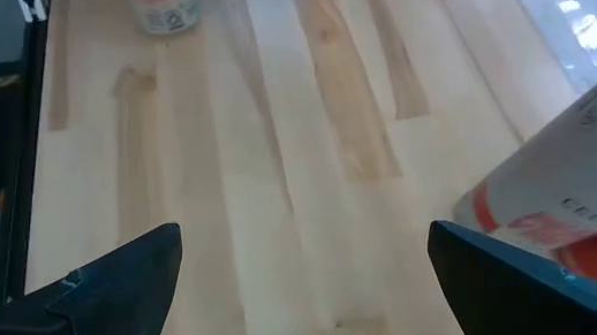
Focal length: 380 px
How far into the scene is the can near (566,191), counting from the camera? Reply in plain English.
The can near (566,191) sits 16.6 cm from the camera.
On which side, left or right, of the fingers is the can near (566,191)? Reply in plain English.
To reach the can near (566,191), the hand has to go right.
